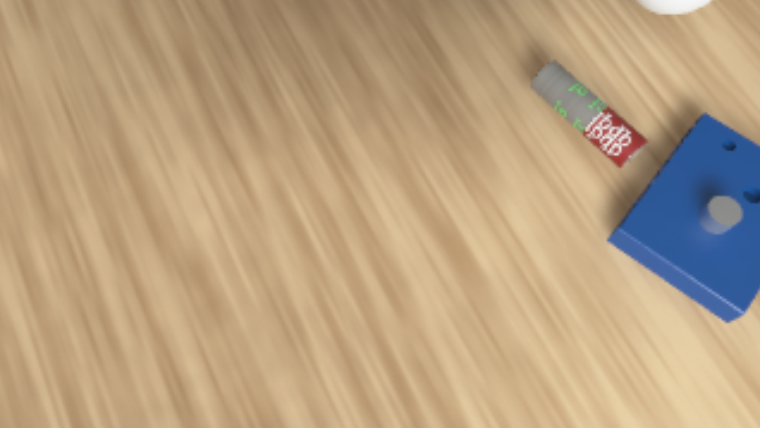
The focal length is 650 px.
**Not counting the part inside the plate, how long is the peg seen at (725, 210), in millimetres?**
approx. 7 millimetres

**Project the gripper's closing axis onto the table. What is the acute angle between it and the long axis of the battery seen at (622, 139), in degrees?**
approx. 50°

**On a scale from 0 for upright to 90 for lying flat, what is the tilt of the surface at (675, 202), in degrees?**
approx. 90°

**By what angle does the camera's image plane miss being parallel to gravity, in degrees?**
approx. 64°

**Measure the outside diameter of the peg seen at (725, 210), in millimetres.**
approx. 12 millimetres

